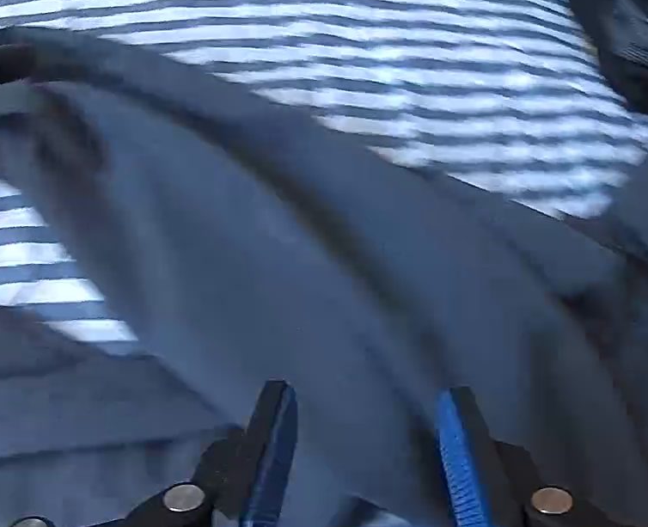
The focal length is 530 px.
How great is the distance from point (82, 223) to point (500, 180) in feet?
0.665

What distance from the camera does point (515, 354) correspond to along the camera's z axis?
199 millimetres

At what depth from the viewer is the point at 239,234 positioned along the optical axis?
203 millimetres

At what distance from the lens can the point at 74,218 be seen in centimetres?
20.4

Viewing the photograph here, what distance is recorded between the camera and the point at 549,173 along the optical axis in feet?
0.880

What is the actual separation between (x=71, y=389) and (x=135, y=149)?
10.1 centimetres

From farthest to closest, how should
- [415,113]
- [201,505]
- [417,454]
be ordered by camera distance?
1. [415,113]
2. [417,454]
3. [201,505]

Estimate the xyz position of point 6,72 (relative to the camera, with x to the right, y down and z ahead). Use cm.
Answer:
(-16.5, -9.6, 22.4)

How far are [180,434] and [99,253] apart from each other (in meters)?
0.079

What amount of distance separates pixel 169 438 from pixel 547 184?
22.3 cm

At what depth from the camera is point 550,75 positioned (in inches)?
11.90

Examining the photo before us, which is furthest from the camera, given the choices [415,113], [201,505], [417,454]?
[415,113]

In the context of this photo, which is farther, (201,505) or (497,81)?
(497,81)

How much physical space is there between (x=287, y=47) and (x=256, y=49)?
17 mm

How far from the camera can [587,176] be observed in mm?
270

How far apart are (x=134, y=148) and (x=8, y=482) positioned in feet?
0.477

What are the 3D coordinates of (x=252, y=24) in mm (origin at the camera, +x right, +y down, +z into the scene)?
(-44, -139, 285)

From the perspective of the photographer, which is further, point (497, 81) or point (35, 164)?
point (497, 81)

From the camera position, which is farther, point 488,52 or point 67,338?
point 488,52

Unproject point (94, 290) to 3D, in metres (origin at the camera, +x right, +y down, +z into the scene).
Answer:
(-0.094, 0.011, 0.204)

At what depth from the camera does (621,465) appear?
0.189 meters

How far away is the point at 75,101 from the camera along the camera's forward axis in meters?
0.213

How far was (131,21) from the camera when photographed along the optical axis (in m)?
0.275
